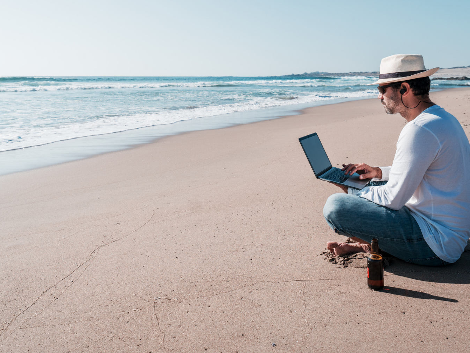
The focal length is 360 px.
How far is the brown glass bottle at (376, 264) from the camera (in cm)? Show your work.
Edges: (374, 238), (375, 289)
True size ≈ 30.7 cm
Apparent size = sqrt((375 - 374)^2 + (289 - 238)^2) = 51 px
Depth = focal length * true size / apparent size = 360 * 30.7 / 51 = 216.7 cm
